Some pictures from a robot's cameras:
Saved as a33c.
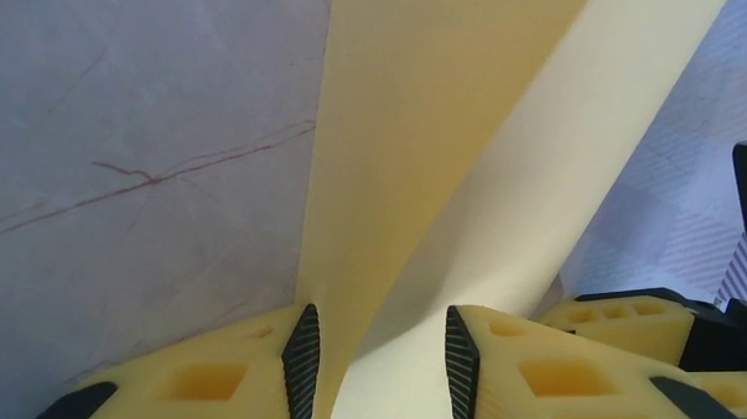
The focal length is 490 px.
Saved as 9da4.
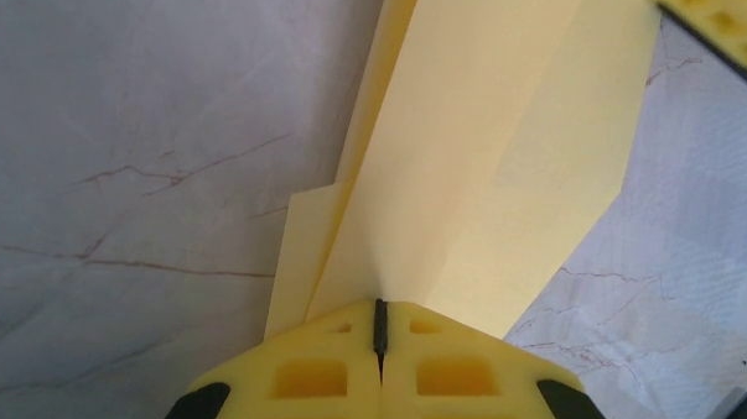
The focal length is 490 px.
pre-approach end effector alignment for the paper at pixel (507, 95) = 2.5 cm to the right; 3.9 cm up
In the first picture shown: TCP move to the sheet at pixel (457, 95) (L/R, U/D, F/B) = 1.6 cm to the right; 3.9 cm up; 2.4 cm forward
